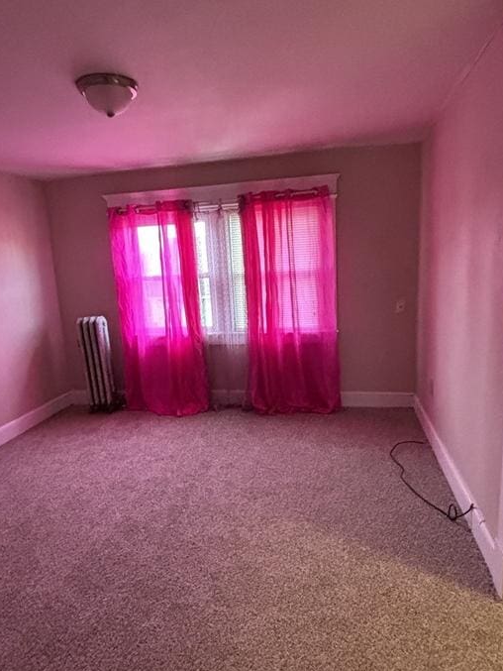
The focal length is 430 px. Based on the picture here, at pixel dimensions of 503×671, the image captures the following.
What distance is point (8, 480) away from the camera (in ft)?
9.69

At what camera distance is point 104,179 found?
4146mm

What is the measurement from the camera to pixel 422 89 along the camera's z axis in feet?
7.86

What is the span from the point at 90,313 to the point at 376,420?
3.02 meters

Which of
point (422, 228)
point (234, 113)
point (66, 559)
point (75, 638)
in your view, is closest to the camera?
point (75, 638)

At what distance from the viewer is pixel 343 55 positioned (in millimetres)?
1931

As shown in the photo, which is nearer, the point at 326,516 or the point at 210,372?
the point at 326,516

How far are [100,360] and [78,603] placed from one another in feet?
8.56

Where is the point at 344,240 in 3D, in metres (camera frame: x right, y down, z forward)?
(0.82, -0.83, 3.79)

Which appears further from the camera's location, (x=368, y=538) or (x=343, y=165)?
(x=343, y=165)

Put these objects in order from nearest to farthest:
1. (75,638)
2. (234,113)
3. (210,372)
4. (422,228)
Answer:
(75,638), (234,113), (422,228), (210,372)

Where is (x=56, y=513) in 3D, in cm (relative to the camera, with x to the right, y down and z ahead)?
(-117, 107, 251)

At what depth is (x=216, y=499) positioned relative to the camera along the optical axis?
2.58m

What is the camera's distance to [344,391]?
4027mm

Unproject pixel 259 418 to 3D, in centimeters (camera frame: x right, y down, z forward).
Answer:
(8, 76, 385)

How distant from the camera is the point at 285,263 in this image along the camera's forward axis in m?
3.78

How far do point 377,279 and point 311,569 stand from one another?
2.58 metres

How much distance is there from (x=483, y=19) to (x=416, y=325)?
8.06ft

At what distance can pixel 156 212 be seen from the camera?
3.94m

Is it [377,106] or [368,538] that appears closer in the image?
[368,538]

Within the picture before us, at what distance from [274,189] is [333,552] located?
2901mm

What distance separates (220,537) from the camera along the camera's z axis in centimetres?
220

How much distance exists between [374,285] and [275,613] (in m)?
2.82
